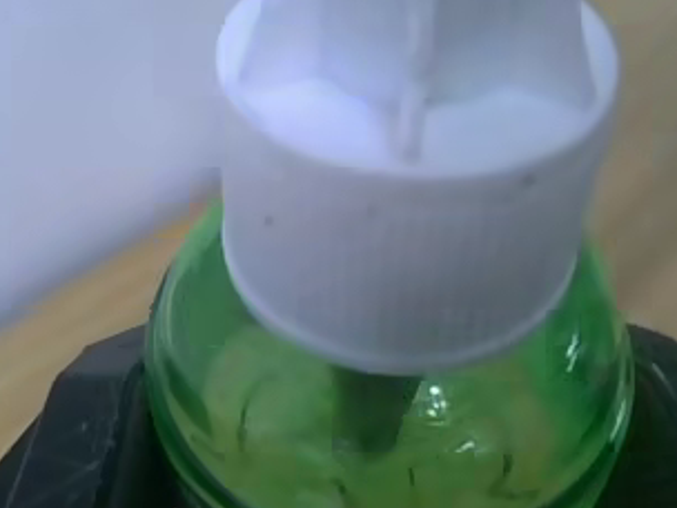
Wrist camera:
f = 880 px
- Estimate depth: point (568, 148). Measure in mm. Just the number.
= 56
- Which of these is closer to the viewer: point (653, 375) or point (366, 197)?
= point (366, 197)
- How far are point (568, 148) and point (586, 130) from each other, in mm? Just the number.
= 2
